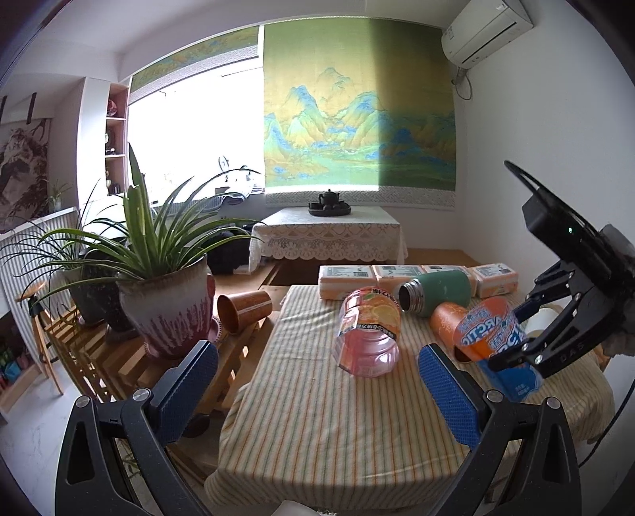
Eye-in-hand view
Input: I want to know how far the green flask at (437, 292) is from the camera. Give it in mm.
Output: 362 mm
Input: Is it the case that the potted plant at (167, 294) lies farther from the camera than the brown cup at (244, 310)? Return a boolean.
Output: false
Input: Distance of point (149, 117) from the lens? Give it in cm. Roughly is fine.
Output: 211 cm
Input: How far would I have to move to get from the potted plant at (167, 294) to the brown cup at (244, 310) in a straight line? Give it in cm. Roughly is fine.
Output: 15 cm
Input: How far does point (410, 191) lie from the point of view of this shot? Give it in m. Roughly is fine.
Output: 1.65 m
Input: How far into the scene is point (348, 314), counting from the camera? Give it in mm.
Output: 291 mm
